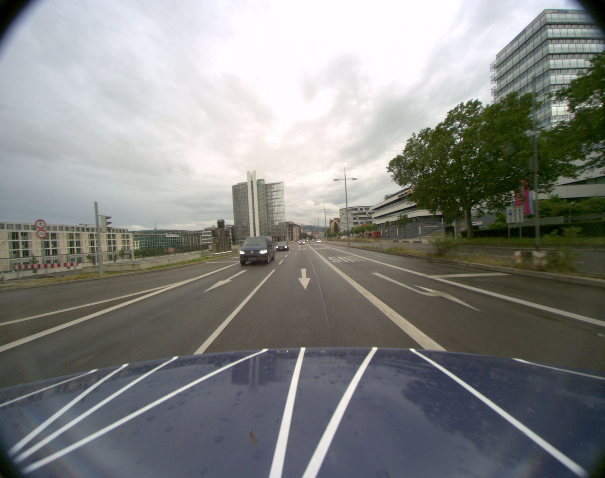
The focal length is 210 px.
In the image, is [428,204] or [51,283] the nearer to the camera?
[51,283]

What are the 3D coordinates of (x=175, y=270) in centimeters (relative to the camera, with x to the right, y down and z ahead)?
(-820, 183, 1359)

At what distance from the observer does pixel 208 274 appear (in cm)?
1134

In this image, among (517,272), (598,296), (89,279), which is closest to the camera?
(598,296)

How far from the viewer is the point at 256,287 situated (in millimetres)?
7698

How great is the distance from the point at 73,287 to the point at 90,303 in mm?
4811

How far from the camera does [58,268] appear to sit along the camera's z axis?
44.0 ft

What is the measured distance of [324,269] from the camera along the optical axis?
13.6 m

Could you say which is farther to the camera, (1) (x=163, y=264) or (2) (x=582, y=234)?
(2) (x=582, y=234)

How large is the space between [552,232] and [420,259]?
20.6m

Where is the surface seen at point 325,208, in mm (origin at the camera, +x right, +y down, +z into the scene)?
(8245, -12136, 79012)

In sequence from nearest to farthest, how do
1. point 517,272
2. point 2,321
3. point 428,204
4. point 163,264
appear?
point 2,321, point 517,272, point 163,264, point 428,204

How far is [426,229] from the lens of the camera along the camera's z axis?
6934cm

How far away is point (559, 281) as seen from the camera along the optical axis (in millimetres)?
6645

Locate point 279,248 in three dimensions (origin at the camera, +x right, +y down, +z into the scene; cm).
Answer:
(-350, 110, 3092)

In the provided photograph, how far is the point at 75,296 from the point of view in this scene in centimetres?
758

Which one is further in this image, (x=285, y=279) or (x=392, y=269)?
(x=392, y=269)

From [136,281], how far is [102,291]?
6.93 feet

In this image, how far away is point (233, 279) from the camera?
9.71 m

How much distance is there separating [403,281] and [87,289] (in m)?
13.1

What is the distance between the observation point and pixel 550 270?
6805 mm

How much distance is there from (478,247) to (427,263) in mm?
16157

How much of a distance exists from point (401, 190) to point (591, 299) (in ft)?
93.6
